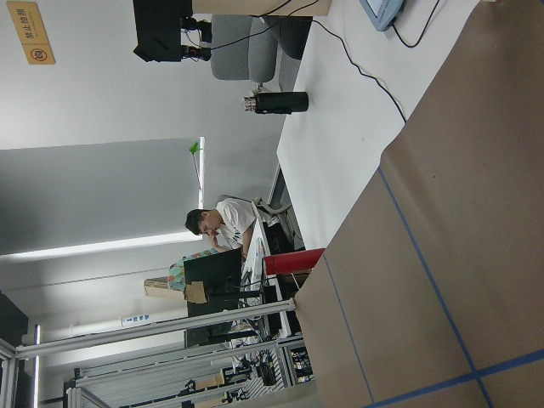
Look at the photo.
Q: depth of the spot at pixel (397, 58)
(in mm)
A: 860
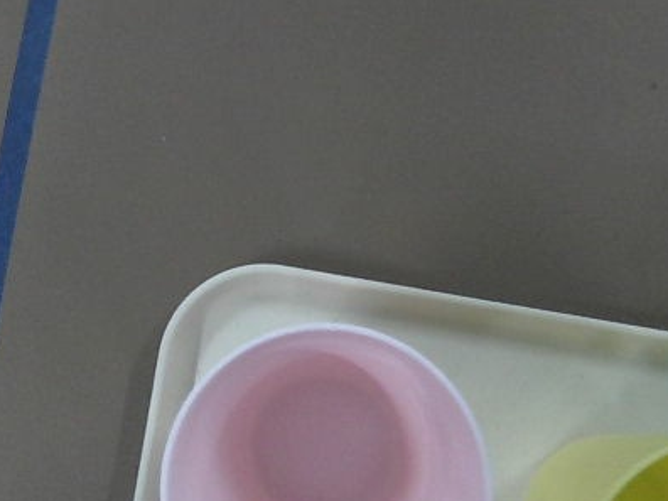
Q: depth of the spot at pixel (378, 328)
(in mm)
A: 267
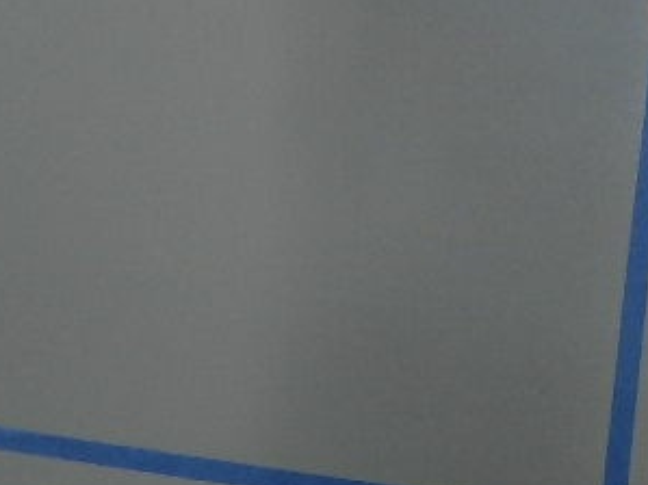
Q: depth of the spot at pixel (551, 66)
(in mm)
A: 425
